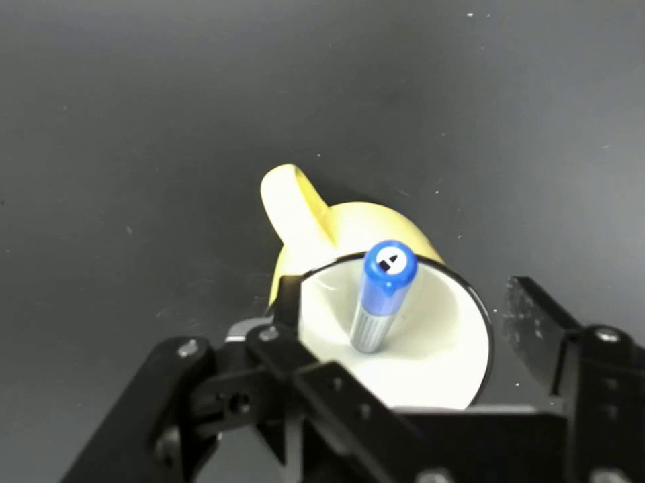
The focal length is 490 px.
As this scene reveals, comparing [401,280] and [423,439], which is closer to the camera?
[423,439]

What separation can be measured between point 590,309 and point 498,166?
109mm

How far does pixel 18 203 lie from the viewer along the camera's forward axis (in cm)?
25.7

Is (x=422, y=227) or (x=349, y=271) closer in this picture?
(x=349, y=271)

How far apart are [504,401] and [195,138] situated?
9.72 inches

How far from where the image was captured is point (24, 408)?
0.306 metres

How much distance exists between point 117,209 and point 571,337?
0.222 meters

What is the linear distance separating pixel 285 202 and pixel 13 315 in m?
0.197

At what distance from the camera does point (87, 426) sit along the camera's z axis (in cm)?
31.2

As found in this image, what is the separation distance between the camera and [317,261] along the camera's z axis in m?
0.181

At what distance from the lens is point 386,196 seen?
0.263 metres

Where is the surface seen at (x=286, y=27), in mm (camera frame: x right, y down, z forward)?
(-17, -100, 231)

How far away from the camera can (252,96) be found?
9.52 inches

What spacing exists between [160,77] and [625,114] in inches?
9.13

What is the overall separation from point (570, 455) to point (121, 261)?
247 mm

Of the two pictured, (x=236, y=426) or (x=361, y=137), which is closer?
(x=236, y=426)

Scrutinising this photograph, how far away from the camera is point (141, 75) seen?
236 mm

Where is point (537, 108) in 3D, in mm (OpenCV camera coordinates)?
(107, -67, 248)

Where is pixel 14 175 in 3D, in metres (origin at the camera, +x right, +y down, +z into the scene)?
(-0.158, -0.034, 0.252)

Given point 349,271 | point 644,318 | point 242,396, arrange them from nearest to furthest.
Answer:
1. point 242,396
2. point 349,271
3. point 644,318

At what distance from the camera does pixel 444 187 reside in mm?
262

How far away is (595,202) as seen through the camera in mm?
268

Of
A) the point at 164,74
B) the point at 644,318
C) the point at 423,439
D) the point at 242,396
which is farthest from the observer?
the point at 644,318
